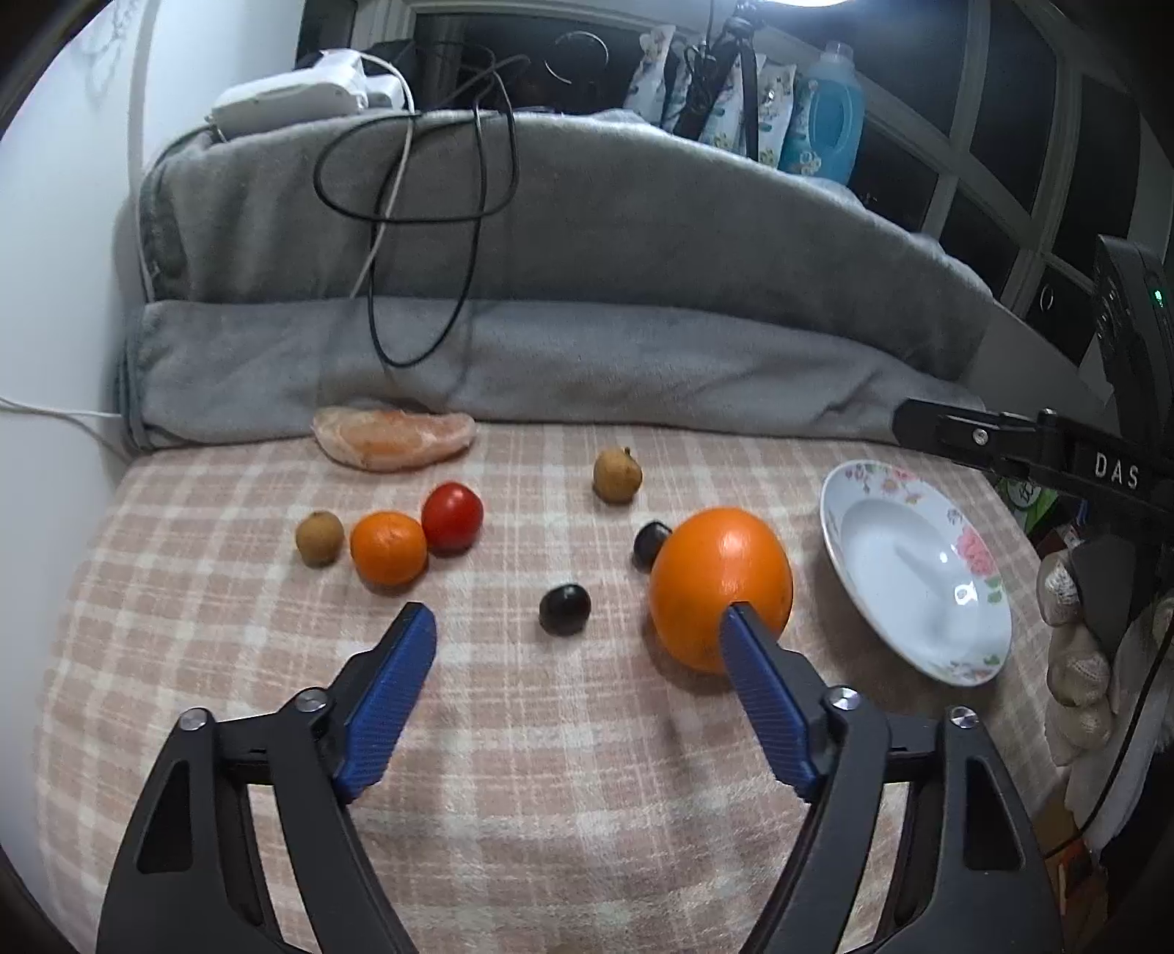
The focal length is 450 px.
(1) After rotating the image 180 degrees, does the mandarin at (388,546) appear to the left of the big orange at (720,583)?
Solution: no
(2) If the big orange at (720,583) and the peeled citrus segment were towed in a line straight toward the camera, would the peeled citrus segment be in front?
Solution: no
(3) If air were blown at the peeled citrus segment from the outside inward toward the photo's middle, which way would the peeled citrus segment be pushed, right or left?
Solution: right
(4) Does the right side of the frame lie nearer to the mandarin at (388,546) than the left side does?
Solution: no
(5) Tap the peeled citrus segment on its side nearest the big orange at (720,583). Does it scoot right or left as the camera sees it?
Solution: left
